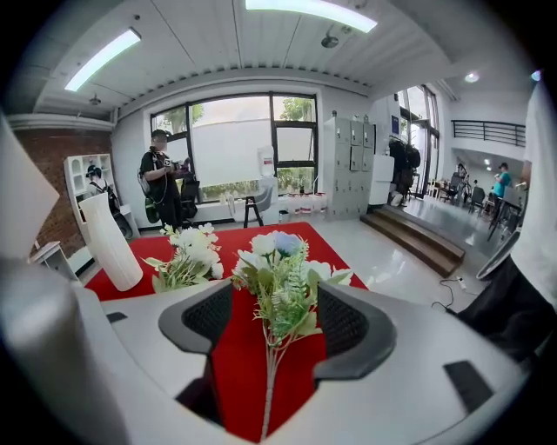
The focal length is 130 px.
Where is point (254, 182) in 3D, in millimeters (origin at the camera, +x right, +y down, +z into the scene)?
(-476, -822, 2841)

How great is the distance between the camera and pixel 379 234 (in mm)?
1883

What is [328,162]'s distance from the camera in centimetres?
217.8

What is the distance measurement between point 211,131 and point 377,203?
3.726 metres

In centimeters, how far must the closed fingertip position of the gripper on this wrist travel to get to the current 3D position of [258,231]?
38.5

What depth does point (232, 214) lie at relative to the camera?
255.4 cm

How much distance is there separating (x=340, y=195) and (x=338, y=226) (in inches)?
21.99

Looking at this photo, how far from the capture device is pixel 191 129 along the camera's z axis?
2.102 metres

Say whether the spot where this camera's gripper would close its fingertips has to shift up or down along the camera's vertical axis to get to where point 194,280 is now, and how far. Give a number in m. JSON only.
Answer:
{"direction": "down", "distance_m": 0.066}

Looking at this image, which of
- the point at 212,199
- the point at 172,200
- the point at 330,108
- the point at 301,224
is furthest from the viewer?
the point at 212,199

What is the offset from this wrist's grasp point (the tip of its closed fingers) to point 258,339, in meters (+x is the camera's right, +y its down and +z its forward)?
(-0.018, 0.121, 0.043)

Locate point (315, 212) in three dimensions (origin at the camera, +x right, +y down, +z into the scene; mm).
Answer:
(771, -128, 2510)

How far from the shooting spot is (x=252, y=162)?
2.625 metres

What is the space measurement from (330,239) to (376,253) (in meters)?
0.680

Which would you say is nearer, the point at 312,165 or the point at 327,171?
the point at 327,171

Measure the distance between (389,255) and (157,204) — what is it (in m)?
3.067

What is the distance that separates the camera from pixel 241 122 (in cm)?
226.2

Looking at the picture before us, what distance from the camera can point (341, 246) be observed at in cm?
170.8

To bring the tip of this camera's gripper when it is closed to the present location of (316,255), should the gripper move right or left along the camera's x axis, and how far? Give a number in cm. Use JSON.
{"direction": "right", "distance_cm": 11.6}

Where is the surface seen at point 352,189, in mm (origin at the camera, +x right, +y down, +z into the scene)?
(1406, -556, 2208)

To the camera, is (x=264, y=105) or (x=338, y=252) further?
(x=264, y=105)

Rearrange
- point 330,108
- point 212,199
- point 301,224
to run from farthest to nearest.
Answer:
point 212,199 → point 330,108 → point 301,224

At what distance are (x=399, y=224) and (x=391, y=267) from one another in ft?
3.405

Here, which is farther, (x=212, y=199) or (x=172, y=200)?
(x=212, y=199)

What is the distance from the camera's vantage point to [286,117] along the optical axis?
2310 mm

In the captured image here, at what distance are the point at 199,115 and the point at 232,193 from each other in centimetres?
184.9

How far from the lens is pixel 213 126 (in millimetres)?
2204
